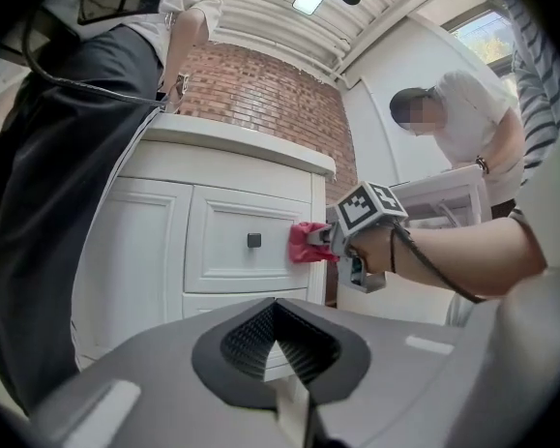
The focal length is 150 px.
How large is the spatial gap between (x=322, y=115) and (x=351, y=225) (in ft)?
4.721

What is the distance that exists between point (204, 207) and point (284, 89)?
55.19 inches

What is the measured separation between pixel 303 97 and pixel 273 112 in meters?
0.463

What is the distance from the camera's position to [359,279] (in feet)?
0.708

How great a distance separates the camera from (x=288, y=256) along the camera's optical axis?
35.3 cm

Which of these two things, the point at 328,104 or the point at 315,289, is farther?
the point at 328,104

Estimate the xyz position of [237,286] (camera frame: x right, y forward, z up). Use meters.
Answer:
(-0.091, 0.292, -0.137)

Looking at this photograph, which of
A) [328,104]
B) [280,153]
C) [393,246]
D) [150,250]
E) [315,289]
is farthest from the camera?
[328,104]

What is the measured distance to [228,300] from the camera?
28.0 cm

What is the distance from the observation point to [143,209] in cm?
22.7

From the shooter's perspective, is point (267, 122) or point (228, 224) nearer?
point (228, 224)

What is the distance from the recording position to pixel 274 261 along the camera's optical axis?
336 mm

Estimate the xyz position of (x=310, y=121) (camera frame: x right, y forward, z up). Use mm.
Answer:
(274, 1099, 879)

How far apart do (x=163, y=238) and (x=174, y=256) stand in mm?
43

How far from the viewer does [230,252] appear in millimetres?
297

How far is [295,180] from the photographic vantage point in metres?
0.383

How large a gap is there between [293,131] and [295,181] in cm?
86.1

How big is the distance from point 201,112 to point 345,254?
3.575 ft

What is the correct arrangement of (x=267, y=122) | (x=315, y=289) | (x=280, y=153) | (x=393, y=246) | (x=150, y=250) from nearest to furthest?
(x=393, y=246), (x=150, y=250), (x=280, y=153), (x=315, y=289), (x=267, y=122)

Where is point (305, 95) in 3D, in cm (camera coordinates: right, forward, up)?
(25.5, 112.3, 122.4)

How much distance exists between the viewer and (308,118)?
3.575 ft

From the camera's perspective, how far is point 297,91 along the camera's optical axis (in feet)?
3.578

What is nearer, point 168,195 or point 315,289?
point 168,195
